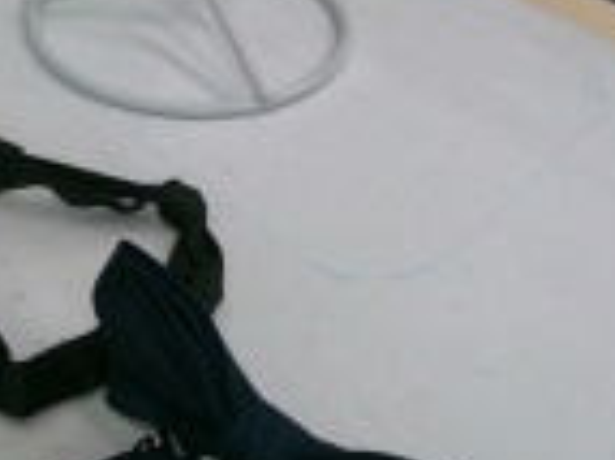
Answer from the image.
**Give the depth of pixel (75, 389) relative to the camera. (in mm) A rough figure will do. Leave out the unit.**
247

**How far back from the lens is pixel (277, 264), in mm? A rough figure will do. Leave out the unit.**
299

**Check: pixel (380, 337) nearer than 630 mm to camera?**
yes

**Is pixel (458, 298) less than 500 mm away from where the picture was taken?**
yes

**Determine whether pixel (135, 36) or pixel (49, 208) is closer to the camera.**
pixel (49, 208)

